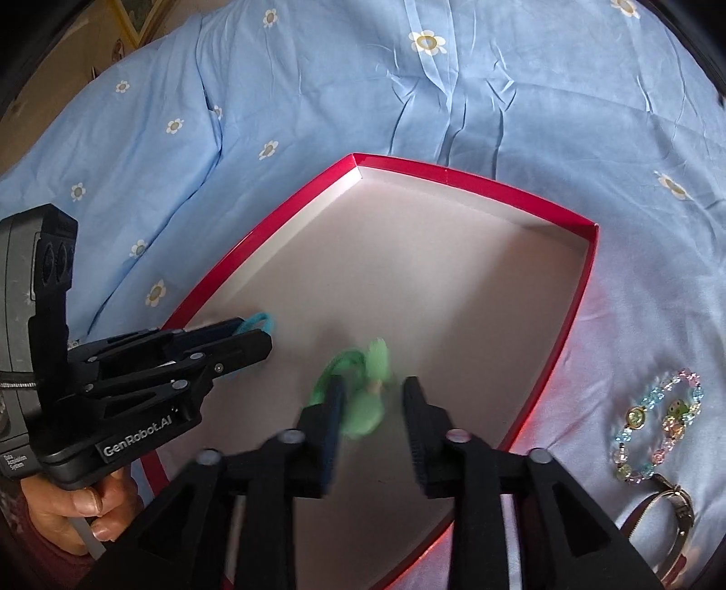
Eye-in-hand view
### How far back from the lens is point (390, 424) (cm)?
around 12.2 centimetres

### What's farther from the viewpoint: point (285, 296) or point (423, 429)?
point (285, 296)

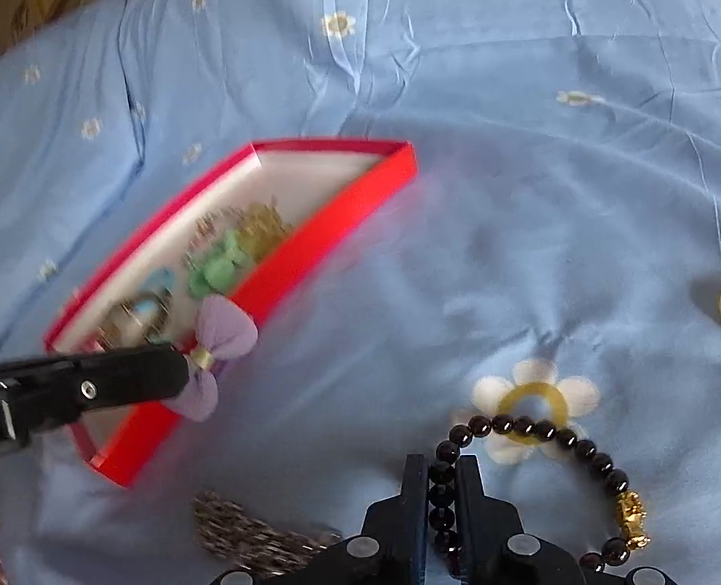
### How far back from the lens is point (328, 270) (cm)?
around 23.8 centimetres

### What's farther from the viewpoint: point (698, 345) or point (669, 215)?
point (669, 215)

